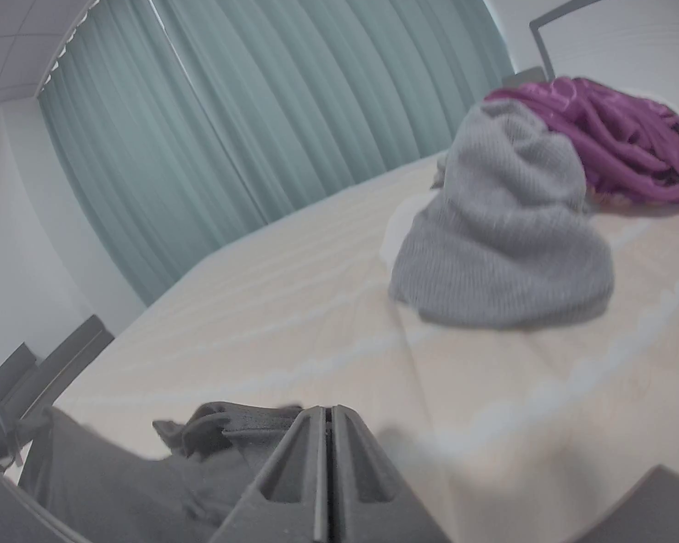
In this photo, of the surface at (469, 127) and the surface at (512, 266), the more distant one is the surface at (469, 127).
The surface at (126, 447) lies at roughly 14.9 centimetres from the camera.
Of the surface at (137, 395) and the surface at (435, 79), the one nearer the lens is the surface at (137, 395).
In this photo, of the surface at (221, 138) and the surface at (148, 296), the more distant one is the surface at (148, 296).
The distance of the surface at (221, 138) from the surface at (512, 266) is about 158.3 centimetres.
The segment joining the surface at (126, 447) and the surface at (435, 79) has a length of 168.6 centimetres.
